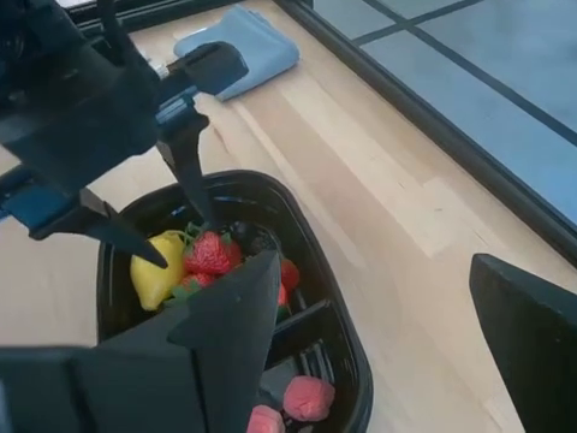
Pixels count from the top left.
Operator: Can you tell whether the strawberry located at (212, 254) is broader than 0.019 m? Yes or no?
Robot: Yes
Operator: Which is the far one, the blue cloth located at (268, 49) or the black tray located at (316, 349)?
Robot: blue cloth
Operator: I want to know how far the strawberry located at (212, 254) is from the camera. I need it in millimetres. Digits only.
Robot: 294
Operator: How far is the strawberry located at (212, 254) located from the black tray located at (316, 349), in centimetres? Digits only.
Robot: 10.5
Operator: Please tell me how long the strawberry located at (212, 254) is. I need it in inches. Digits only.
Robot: 1.7
